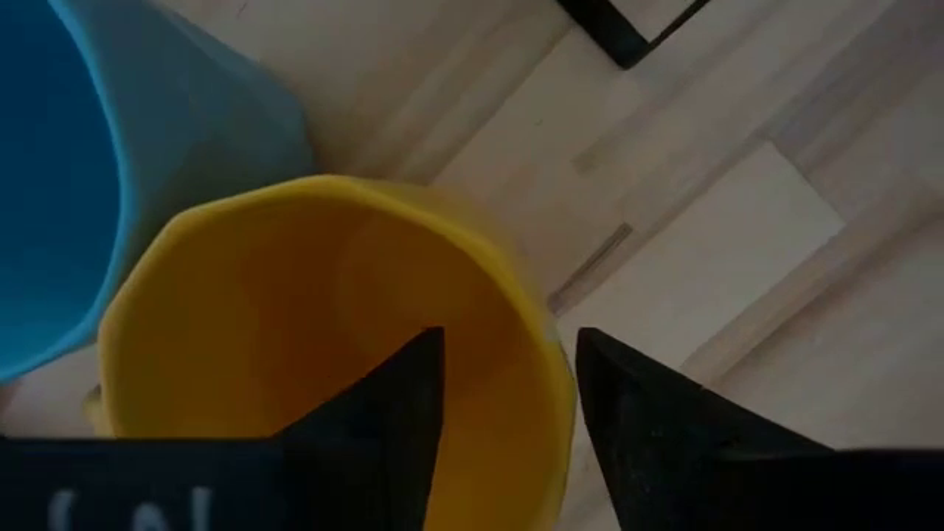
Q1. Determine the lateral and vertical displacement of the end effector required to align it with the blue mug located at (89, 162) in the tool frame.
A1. Left 13.5 cm and up 3.6 cm

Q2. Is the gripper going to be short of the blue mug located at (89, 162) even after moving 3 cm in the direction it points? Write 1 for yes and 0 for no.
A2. 1

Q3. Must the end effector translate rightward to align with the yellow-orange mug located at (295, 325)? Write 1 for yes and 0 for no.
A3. 0

